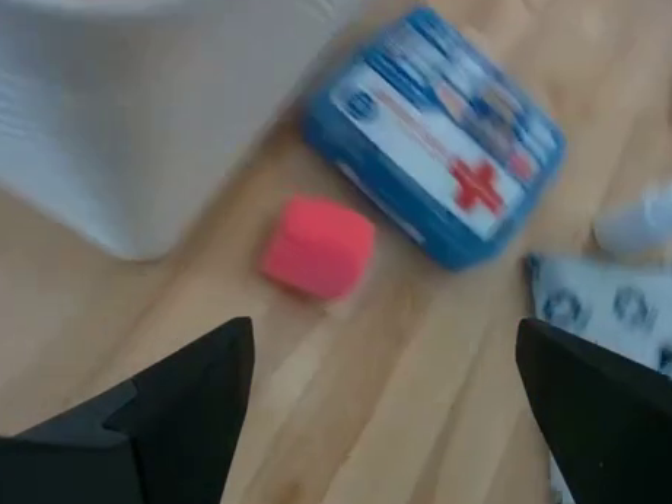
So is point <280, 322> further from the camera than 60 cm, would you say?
no
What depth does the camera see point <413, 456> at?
The camera is 28.4 cm from point <413, 456>.
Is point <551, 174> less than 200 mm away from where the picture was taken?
no
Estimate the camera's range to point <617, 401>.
Maybe 7.2 cm.
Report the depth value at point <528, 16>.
42.6 cm from the camera.
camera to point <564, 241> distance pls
Point <564, 241> sits about 36.4 cm away.
